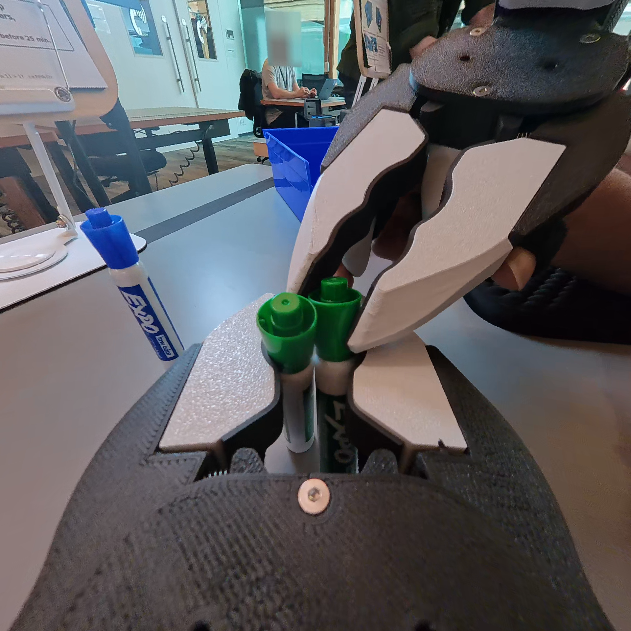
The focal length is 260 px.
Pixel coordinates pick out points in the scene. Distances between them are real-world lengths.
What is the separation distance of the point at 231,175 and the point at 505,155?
672 mm

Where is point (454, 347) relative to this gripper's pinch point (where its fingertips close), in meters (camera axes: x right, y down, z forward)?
(0.120, 0.036, 0.083)

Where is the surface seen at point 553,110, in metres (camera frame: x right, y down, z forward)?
(0.080, -0.069, 0.090)

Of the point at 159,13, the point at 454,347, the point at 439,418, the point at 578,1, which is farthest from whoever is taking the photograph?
the point at 159,13

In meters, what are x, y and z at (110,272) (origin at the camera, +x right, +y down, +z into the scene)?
(-0.111, -0.024, 0.144)

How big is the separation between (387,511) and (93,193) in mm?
1710

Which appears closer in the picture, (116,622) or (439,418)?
(116,622)

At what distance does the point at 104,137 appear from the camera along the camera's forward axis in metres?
1.34

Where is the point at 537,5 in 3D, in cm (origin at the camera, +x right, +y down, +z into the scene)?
(8.6, -12.1, 10.3)

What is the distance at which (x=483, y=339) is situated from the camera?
0.769ft

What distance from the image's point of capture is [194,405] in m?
0.07

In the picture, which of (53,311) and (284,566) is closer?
(284,566)

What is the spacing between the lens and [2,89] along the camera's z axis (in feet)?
0.73

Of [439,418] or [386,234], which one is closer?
[439,418]

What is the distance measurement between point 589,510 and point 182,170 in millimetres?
4217

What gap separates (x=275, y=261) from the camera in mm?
333

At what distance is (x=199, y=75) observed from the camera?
175.24 inches

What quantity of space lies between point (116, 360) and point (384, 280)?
0.23 meters

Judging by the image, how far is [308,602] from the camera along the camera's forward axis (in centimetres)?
3.8

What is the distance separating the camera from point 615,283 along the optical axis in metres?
0.21

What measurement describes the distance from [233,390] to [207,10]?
263.18 inches

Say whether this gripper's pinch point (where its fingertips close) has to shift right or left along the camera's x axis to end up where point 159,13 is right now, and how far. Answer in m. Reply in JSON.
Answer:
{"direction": "left", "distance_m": 2.219}

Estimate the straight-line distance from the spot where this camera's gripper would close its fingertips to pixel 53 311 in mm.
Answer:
279

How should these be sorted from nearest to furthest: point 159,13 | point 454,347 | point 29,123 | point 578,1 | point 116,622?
1. point 116,622
2. point 578,1
3. point 454,347
4. point 29,123
5. point 159,13

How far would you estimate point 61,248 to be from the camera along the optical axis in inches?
13.29

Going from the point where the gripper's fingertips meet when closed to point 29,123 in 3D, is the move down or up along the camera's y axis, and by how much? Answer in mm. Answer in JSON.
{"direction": "up", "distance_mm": 178}

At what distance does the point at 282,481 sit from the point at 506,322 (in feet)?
0.85
